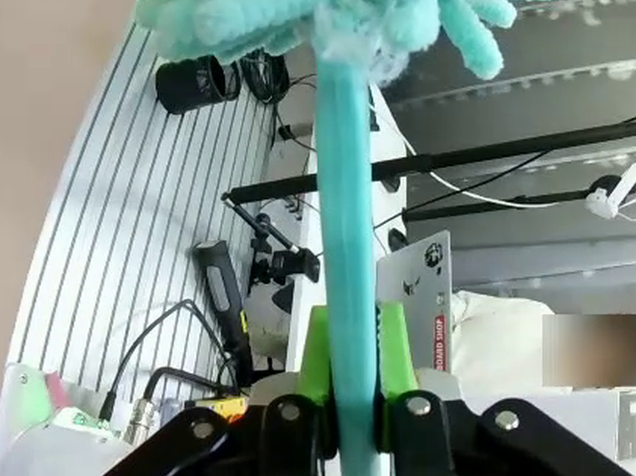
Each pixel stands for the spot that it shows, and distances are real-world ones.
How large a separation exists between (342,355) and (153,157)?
692 millimetres

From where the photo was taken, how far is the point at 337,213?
0.344 ft

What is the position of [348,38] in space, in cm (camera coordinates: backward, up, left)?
(-9.3, 3.5, -0.5)

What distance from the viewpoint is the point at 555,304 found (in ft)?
8.748

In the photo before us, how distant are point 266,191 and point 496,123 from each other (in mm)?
2791

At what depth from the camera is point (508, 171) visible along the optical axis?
279.8 cm

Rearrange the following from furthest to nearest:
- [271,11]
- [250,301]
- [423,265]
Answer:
[423,265]
[250,301]
[271,11]

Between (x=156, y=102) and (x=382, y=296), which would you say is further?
(x=382, y=296)

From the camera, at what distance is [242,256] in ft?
3.093

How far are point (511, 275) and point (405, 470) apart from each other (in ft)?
9.589

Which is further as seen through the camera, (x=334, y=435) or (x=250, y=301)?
(x=250, y=301)

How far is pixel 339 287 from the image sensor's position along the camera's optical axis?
110mm

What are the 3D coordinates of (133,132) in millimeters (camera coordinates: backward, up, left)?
(-718, 144, 255)

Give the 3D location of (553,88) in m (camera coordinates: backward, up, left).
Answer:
(-3.078, 0.906, -1.459)

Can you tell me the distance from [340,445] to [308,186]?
0.582 meters

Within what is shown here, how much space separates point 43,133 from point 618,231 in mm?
2895

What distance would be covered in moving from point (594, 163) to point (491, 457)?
3174 mm

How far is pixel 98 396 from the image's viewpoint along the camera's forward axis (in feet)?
1.915

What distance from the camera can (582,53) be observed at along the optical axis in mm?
3070

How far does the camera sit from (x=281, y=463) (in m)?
0.095

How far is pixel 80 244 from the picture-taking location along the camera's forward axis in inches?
23.83

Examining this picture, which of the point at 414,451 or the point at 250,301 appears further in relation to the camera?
the point at 250,301

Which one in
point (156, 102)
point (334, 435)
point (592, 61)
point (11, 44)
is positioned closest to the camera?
point (334, 435)
